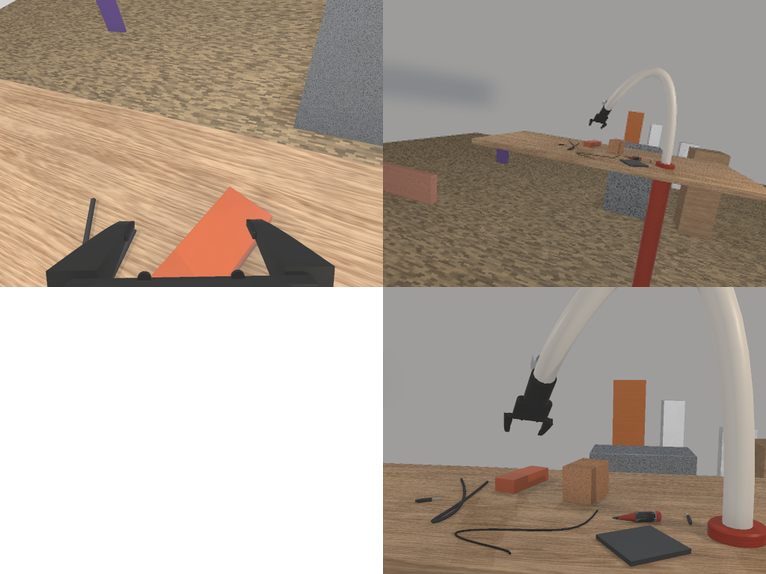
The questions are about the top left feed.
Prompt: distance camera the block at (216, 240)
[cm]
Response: About 23.3 cm from the camera.

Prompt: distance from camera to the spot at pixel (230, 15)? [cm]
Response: I'd say 254.6 cm.

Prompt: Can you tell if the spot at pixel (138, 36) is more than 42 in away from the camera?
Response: yes

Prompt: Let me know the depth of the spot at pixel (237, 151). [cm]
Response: It's roughly 33.3 cm from the lens.

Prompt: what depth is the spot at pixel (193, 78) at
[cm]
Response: Maybe 196.9 cm.

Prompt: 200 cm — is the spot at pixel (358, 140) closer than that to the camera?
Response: yes

